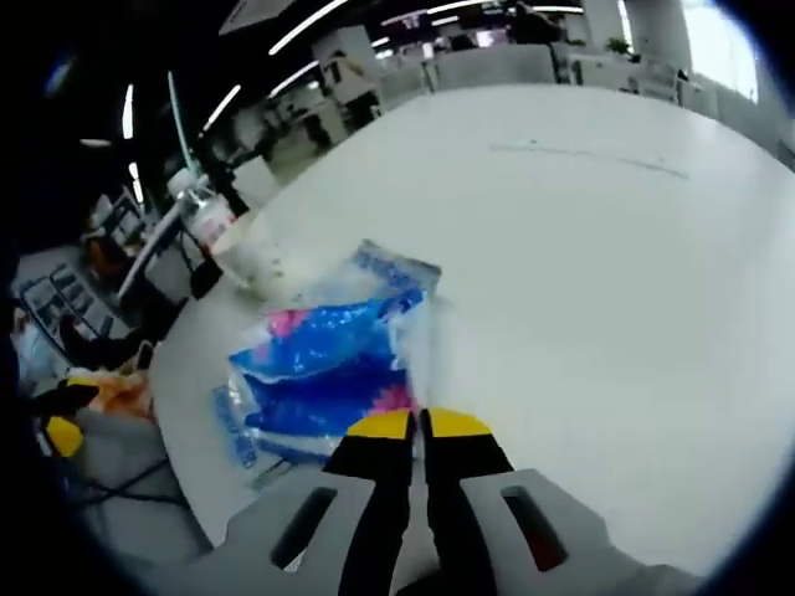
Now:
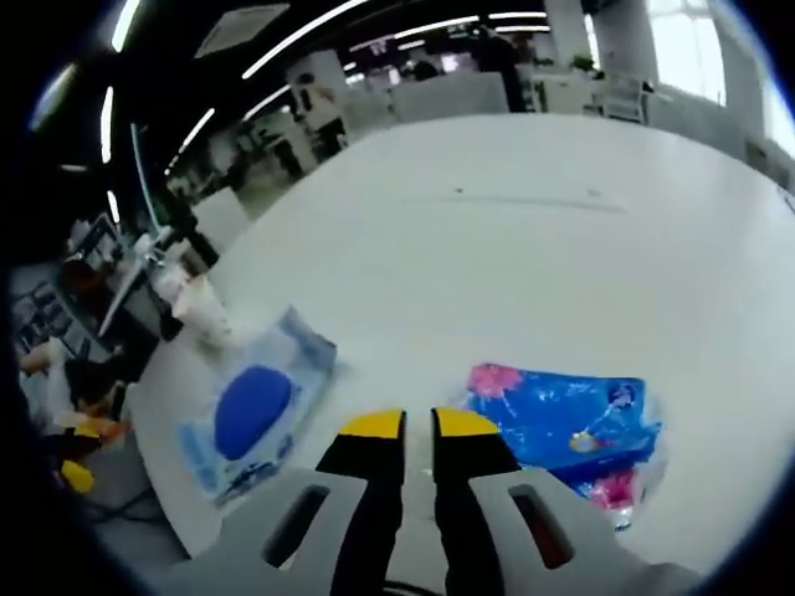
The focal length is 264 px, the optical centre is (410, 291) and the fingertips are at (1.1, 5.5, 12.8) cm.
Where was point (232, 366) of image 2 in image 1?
[287, 311]
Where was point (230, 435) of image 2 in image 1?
[282, 390]
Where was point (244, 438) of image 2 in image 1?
[303, 393]
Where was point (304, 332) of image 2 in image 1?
[390, 259]
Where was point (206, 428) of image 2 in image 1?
[248, 386]
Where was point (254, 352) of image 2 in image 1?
[315, 293]
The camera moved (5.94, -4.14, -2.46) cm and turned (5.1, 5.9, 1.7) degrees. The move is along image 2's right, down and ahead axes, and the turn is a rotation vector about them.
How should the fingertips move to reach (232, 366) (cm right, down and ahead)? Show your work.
Match in image 1: (287, 311)
Lens distortion: too large to triangulate
Depth ~ 23.2 cm
Right of the camera ~ -19.4 cm
Down from the camera ~ 8.2 cm
From the fingertips = (right, down, depth) - fingertips = (-19.4, 8.2, 23.2) - (1.1, 5.5, 12.8) = (-20.5, 2.7, 10.4) cm
Is that point where the fingertips would close? no
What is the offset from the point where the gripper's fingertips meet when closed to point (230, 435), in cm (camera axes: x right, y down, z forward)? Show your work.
Match in image 1: (282, 390)
Lens distortion: too large to triangulate
Depth ~ 17.4 cm
Right of the camera ~ -16.6 cm
Down from the camera ~ 13.3 cm
From the fingertips = (right, down, depth) - fingertips = (-16.6, 13.3, 17.4) - (1.1, 5.5, 12.8) = (-17.7, 7.8, 4.6) cm
Is that point where the fingertips would close? no
